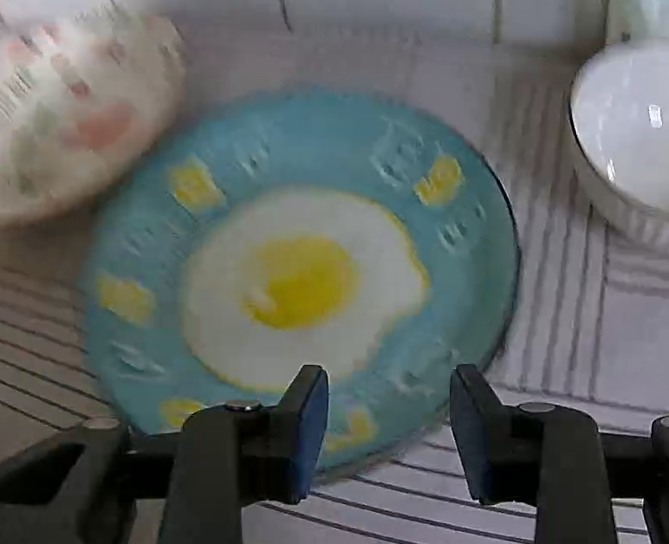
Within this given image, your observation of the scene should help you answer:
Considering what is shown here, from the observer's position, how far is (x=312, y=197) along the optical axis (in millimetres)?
358

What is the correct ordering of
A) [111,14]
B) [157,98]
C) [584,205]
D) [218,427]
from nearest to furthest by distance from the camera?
[218,427] < [584,205] < [157,98] < [111,14]

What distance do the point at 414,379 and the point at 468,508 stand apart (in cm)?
6.4

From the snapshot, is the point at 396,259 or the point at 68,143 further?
the point at 68,143

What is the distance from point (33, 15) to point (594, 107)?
0.527 meters

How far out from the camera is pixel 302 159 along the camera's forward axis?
0.362 metres

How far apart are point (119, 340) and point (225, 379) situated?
5.8cm

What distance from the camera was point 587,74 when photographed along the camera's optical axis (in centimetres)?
32.5

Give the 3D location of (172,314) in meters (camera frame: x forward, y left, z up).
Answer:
(0.329, 0.085, -0.023)

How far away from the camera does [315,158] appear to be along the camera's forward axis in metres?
0.360

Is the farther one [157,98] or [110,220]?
[157,98]

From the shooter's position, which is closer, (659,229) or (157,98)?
(659,229)

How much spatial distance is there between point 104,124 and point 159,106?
0.191 feet

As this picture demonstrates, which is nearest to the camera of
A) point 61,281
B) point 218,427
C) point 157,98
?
point 218,427

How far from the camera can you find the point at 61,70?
1.579 ft

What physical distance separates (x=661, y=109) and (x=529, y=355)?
0.588 feet

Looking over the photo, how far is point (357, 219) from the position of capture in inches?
13.56

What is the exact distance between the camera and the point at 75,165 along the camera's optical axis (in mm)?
418

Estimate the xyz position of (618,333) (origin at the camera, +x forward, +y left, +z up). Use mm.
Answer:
(280, -133, -30)

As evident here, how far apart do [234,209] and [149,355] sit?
0.101 metres

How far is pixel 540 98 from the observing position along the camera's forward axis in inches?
14.49

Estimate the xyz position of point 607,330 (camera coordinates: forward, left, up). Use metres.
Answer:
(0.283, -0.128, -0.029)

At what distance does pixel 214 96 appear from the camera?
0.427 meters
